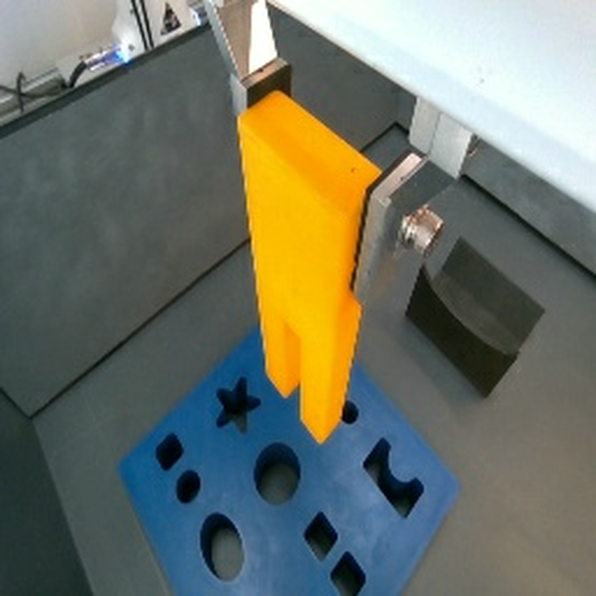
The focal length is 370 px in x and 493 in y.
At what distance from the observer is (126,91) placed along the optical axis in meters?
0.44

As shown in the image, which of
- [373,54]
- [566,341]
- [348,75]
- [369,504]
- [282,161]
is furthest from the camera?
[348,75]

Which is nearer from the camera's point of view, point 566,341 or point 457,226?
point 566,341

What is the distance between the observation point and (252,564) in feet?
1.00

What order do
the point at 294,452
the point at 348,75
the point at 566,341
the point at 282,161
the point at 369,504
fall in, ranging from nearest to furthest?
the point at 282,161 < the point at 369,504 < the point at 294,452 < the point at 566,341 < the point at 348,75

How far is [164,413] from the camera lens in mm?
417

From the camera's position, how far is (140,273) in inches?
18.03

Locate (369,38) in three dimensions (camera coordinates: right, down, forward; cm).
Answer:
(1.7, -4.4, 8.1)

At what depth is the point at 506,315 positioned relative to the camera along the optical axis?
452 mm

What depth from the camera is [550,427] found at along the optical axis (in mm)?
404

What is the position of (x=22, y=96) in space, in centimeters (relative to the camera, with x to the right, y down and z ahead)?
(-54.8, -31.2, 73.6)

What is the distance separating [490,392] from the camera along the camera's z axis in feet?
1.35

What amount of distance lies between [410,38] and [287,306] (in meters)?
0.11

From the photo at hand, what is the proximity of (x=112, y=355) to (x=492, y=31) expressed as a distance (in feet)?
1.55

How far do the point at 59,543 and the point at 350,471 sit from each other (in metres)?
0.28

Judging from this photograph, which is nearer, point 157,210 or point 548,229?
point 157,210

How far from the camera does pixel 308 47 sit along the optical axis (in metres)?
0.55

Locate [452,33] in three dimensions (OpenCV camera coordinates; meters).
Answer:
(0.030, -0.038, 0.068)

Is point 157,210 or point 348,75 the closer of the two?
point 157,210

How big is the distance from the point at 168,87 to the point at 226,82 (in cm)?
7.8

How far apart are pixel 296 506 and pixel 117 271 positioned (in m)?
0.30

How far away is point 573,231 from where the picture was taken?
0.50m

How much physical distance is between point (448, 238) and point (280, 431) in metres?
0.34
